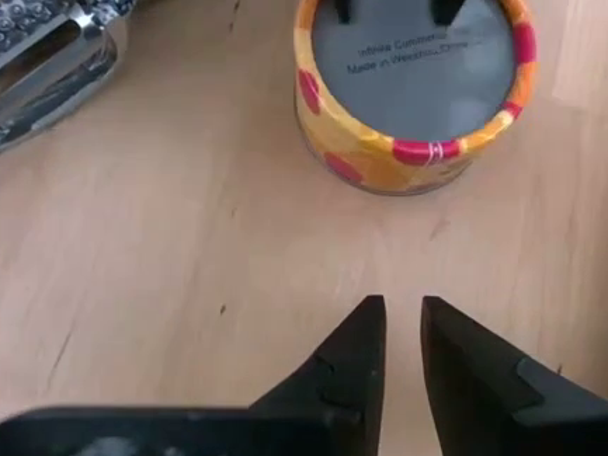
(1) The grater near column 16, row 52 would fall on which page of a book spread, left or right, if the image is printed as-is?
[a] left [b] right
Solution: [a] left
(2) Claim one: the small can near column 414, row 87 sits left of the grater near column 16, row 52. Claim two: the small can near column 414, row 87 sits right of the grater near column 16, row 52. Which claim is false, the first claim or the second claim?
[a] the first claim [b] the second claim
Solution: [a] the first claim
